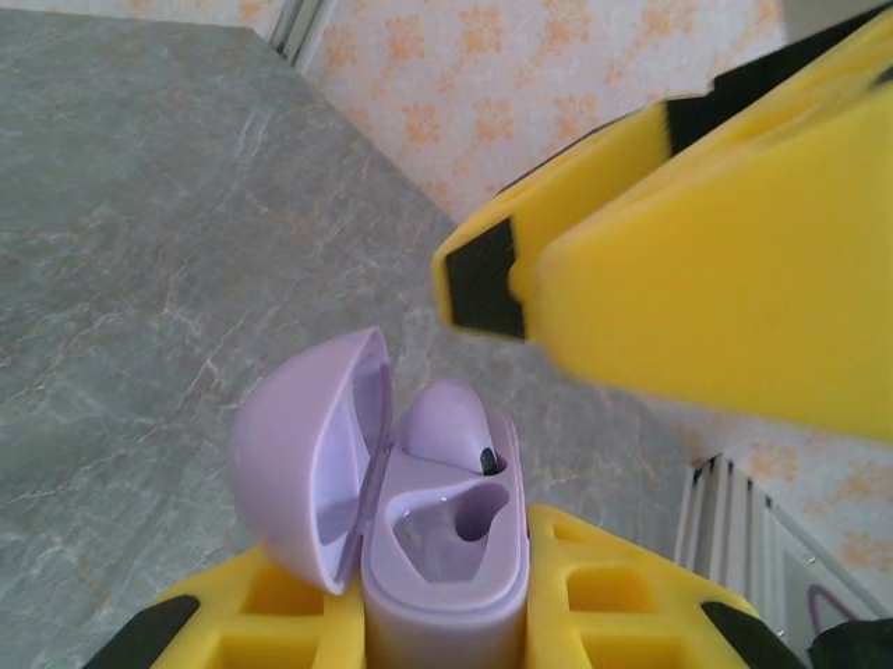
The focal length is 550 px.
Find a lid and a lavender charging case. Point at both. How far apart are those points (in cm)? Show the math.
Lid: pixel (311, 431), depth ≈ 6.4 cm
Lavender charging case: pixel (332, 498), depth ≈ 6.6 cm
Offset across the image ≈ 0.9 cm
Depth offset = 6.6 - 6.4 = 0.2 cm
Distance = √(offset across the image² + depth offset²) = √(0.9² + 0.2²) = 0.9 cm
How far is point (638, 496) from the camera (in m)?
0.499
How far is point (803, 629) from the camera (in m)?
0.518
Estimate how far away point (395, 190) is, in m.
0.596
